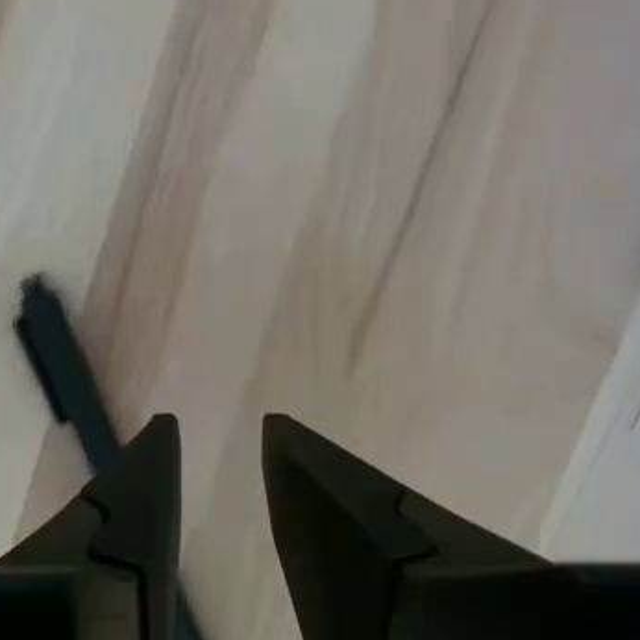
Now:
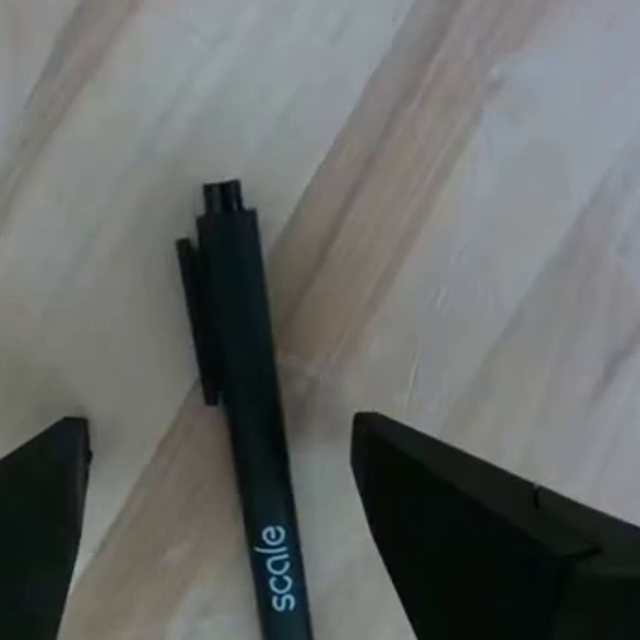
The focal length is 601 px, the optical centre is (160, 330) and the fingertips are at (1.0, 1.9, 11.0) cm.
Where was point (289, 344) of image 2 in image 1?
[110, 373]
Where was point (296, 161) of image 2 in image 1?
[84, 248]
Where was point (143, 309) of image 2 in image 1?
[4, 370]
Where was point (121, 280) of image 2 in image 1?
out of view
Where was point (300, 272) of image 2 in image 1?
[106, 322]
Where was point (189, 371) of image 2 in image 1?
[45, 405]
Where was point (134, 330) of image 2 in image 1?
[1, 385]
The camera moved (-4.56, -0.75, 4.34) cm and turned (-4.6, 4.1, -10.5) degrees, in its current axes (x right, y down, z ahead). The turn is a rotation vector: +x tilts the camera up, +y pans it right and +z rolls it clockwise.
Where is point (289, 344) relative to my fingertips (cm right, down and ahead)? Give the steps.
Match in image 1: (110, 373)
Lens distortion: small
Without the rotation = (110, 373) rotated by (4.6, -4.1, 10.5) degrees = (64, 311)
Parallax in x = 64 - 289 = -225 px
Pixels from centre = 64 - 160 = -96 px
Depth = (focal length · move right - pixels from centre · move ahead) / parallax = (601 · (-4.56) - (-96) · 4.34) / (-225) = (-2740.56 - (-416.64)) / (-225) = -2323.92 / (-225) = 10.3 cm
Right of the camera = (x - centre x) · depth / focal length = (289 - 160) · 10.3 / 601 = 2.2 cm
Down from the camera = (y - centre y) · depth / focal length = (344 - 330) · 10.3 / 601 = 0.2 cm
From the fingertips = (right, down, depth) - fingertips = (2.2, 0.2, 10.3) - (1.0, 1.9, 11.0) = (1.2, -1.7, -0.7) cm
Between the fingers? maybe
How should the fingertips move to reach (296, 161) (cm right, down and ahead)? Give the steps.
Match in image 1: (84, 248)
Lens distortion: small
Without the rotation = (84, 248) rotated by (4.6, -4.1, 10.5) degrees = (60, 180)
Parallax in x = 60 - 296 = -236 px
Pixels from centre = 60 - 160 = -100 px
Depth = (focal length · move right - pixels from centre · move ahead) / parallax = (601 · (-4.56) - (-100) · 4.34) / (-236) = (-2740.56 - (-434)) / (-236) = -2306.56 / (-236) = 9.8 cm
Right of the camera = (x - centre x) · depth / focal length = (296 - 160) · 9.8 / 601 = 2.2 cm
Down from the camera = (y - centre y) · depth / focal length = (161 - 330) · 9.8 / 601 = -2.8 cm
From the fingertips = (right, down, depth) - fingertips = (2.2, -2.8, 9.8) - (1.0, 1.9, 11.0) = (1.2, -4.7, -1.2) cm
Between the fingers? no
